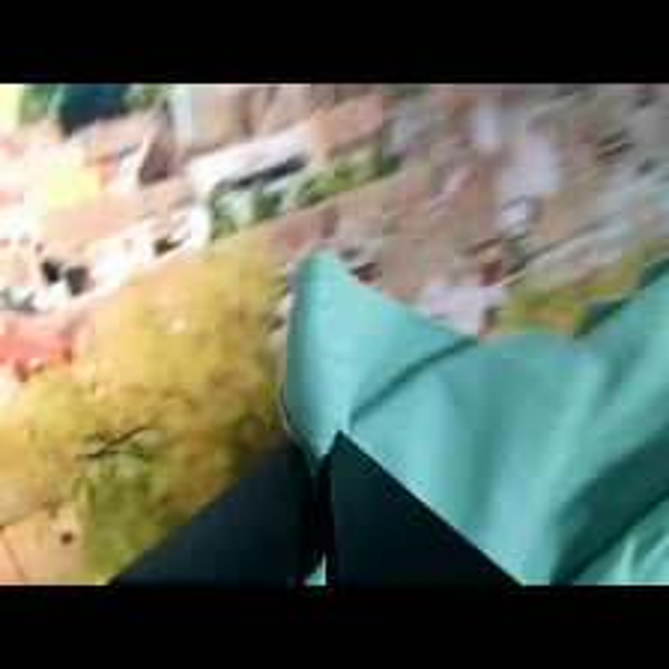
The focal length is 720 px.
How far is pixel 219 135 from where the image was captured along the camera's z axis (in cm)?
22.2

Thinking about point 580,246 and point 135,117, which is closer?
point 135,117

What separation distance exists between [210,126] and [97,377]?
8.4cm

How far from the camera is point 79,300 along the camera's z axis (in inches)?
8.20

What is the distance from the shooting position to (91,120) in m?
0.20

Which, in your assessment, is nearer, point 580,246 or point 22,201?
point 22,201

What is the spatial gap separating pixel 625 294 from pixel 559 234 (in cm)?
6.4

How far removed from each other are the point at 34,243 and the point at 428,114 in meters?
0.15

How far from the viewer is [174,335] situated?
22.9 centimetres

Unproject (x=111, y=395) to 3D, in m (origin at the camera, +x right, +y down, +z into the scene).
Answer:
(-0.061, 0.015, 0.219)

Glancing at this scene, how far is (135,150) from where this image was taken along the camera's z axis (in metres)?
0.21

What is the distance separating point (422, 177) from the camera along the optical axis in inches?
10.59

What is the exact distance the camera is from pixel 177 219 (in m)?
0.22

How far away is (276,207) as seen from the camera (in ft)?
0.78

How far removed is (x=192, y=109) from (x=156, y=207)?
3.2cm

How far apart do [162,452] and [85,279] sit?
6.2 cm

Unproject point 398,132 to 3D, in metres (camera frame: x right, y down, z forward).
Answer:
(0.032, -0.078, 0.261)

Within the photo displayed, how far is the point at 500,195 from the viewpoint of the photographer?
297mm

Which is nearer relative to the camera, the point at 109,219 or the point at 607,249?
the point at 109,219

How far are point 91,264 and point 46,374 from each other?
0.03 m

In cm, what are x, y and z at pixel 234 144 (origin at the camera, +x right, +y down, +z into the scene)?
(-2.4, -6.3, 22.5)
